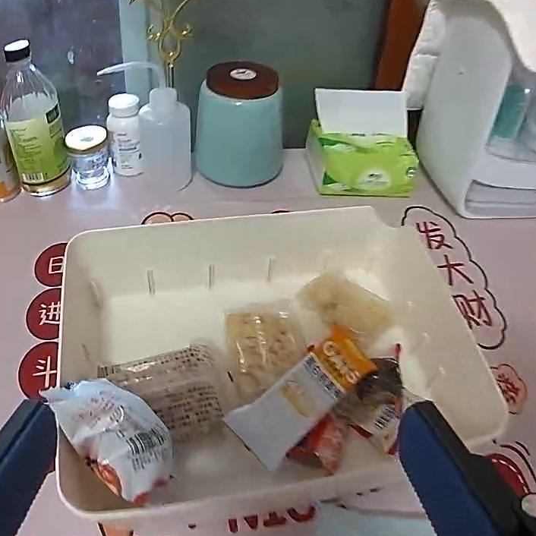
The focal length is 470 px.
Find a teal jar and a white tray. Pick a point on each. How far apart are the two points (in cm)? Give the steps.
Teal jar: at (239, 130), depth ~ 52.2 cm
White tray: at (142, 288), depth ~ 45.4 cm
Gap across the image ~ 20.6 cm
Depth gap = 52.2 - 45.4 = 6.8 cm
Straight-line distance = sqrt(gap across the image**2 + depth gap**2) = sqrt(20.6**2 + 6.8**2) = 21.7 cm
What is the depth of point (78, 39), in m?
0.52
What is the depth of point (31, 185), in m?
0.55
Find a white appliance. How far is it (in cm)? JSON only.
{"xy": [530, 83], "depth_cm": 41.8}
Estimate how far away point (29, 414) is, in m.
0.10
